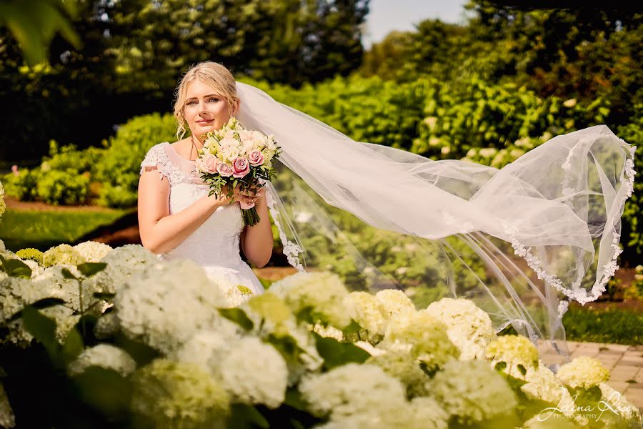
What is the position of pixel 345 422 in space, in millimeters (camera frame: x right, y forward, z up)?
(38, 1105, -333)

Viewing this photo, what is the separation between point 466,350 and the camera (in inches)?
72.6

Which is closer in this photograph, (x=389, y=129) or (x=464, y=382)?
(x=464, y=382)

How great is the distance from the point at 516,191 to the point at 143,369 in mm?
2805

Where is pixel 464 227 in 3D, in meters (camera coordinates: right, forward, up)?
(0.74, 3.57, -0.06)

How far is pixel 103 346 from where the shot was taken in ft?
4.19

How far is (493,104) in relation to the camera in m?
7.57

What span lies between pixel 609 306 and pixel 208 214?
18.1ft

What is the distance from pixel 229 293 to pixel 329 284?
3.23ft

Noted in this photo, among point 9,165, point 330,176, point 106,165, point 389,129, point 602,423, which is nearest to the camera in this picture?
point 602,423

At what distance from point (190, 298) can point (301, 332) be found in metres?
0.21

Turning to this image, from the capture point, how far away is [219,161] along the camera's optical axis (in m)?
3.21

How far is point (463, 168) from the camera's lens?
3.86m

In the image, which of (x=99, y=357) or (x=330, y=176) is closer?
(x=99, y=357)

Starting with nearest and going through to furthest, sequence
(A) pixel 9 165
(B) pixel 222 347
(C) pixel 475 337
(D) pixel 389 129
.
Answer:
(B) pixel 222 347 → (C) pixel 475 337 → (D) pixel 389 129 → (A) pixel 9 165

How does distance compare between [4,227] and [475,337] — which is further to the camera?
[4,227]

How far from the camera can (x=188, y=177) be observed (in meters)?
3.82

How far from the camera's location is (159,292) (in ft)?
4.17

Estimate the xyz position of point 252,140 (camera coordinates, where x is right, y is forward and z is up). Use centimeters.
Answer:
(-33, 331, 36)

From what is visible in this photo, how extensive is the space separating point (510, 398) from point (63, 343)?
36.9 inches

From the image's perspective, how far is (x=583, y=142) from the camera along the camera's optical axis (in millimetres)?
3699

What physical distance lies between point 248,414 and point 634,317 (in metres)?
6.58

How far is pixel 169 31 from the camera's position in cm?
2856
